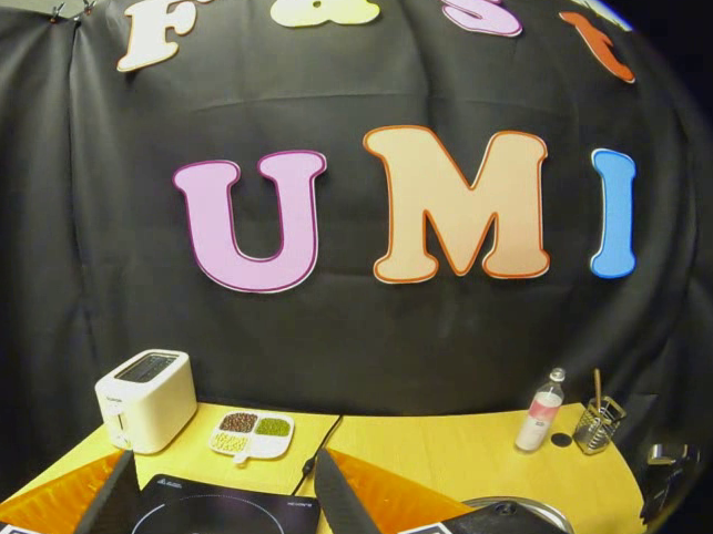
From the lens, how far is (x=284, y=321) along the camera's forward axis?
64.6 cm

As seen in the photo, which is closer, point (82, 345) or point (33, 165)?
point (33, 165)

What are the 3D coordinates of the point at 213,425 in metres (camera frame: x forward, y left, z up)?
(0.603, 0.268, -0.366)

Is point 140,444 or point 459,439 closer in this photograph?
point 140,444

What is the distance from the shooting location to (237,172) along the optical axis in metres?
0.591

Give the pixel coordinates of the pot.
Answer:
(556, 514)

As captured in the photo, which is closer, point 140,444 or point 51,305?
point 140,444

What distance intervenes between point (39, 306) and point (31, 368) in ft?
0.553

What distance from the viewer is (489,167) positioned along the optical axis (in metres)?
0.597

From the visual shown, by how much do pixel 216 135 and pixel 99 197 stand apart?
0.998 ft

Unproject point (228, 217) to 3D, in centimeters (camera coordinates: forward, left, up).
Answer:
(60.7, 22.5, 10.5)

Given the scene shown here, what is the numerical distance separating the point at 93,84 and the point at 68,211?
360mm

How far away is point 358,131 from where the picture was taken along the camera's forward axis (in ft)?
1.920

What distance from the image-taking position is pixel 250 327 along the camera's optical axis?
648 millimetres

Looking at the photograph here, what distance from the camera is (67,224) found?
58.2 cm

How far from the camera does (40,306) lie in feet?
1.738

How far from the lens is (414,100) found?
578mm

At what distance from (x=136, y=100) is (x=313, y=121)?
377 mm
